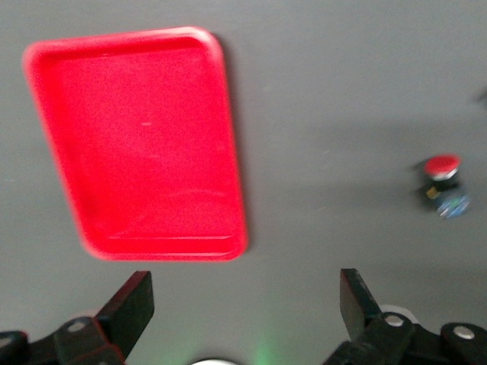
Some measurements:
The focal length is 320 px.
To centre the red tray at (133, 104) in the frame, would a left or right pan of the camera help?
A: right
B: left
B: left
Do you agree or disagree: the gripper isn't to the right of the red button at (441, 165) in the wrist camera image.
A: agree
B: disagree
A: agree
Gripper's leading side when heading for the red button at (441, 165), camera view: left or right?
A: right
B: left
A: right
